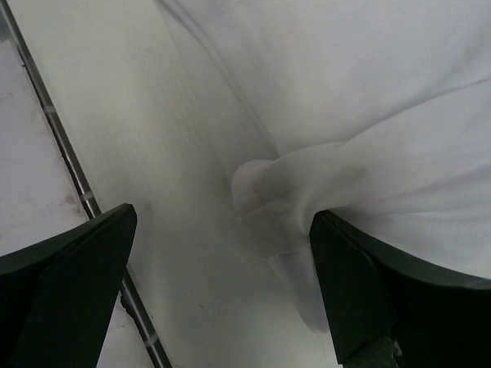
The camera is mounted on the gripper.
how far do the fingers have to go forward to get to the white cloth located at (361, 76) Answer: About 3.4 centimetres.
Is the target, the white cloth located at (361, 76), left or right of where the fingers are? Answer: Right.
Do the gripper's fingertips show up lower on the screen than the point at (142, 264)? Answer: No.
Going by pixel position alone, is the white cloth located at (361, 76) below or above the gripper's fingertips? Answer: Above.
